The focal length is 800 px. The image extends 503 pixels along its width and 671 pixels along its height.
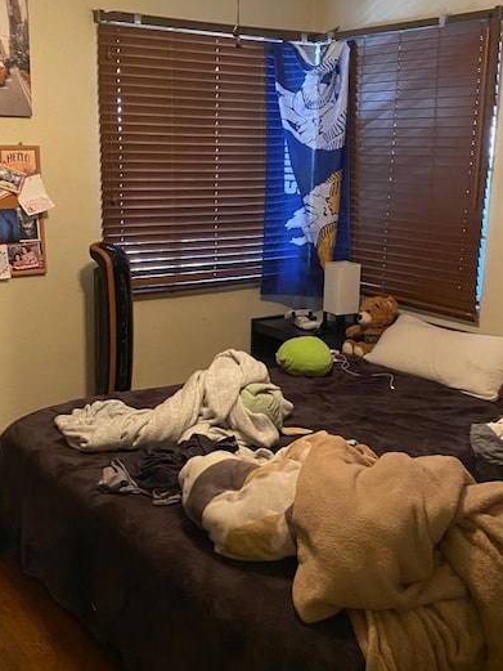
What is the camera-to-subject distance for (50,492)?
2.63 m

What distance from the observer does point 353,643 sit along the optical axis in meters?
1.77

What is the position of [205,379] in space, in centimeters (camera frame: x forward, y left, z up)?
(298, 17, -16)

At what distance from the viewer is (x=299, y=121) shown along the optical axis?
453 cm

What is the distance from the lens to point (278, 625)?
6.01 feet

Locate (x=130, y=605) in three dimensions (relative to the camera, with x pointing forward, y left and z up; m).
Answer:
(2.27, 0.34, -0.76)

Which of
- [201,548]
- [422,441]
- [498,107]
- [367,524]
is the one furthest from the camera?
[498,107]

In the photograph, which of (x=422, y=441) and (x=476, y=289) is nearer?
(x=422, y=441)

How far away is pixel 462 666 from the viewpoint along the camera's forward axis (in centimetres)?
181

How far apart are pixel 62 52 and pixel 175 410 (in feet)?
6.45

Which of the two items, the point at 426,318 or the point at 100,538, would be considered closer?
the point at 100,538

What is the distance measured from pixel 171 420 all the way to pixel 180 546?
0.69m

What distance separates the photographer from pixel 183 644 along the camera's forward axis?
2045 mm

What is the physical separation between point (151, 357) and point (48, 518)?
1.80 metres

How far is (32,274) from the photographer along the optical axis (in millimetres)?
3872

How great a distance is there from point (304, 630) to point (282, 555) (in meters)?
0.21

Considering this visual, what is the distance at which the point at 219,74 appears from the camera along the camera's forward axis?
431 centimetres

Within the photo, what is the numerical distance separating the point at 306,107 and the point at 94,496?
9.36ft

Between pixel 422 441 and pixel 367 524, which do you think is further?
pixel 422 441

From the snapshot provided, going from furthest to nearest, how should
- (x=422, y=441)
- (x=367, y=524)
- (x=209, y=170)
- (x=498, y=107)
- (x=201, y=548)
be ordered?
(x=209, y=170) → (x=498, y=107) → (x=422, y=441) → (x=201, y=548) → (x=367, y=524)

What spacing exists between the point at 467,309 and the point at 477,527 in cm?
221

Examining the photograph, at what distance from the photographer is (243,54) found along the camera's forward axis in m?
4.39

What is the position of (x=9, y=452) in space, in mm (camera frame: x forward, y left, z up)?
(2932, 885, -428)
